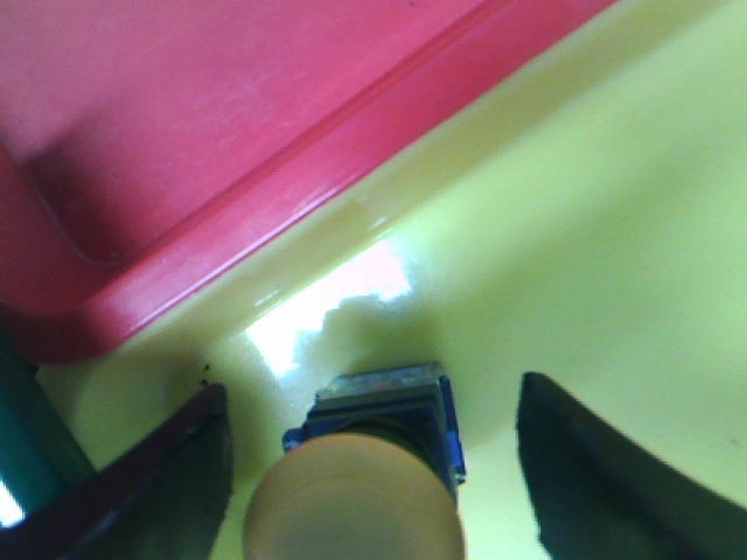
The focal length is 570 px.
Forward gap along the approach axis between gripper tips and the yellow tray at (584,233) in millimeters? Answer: ~43 millimeters.
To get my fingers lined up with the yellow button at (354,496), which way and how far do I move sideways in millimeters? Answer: Left: 5 millimeters.
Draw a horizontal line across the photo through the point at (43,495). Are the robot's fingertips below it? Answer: No.
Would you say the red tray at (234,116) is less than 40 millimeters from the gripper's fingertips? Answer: No.
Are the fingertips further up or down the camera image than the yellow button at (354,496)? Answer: Up.
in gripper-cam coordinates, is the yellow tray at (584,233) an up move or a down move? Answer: Up.
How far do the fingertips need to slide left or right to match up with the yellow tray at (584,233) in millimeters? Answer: Right: 54 millimeters.
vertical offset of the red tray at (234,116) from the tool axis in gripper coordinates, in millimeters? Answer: Up: 55 millimeters.
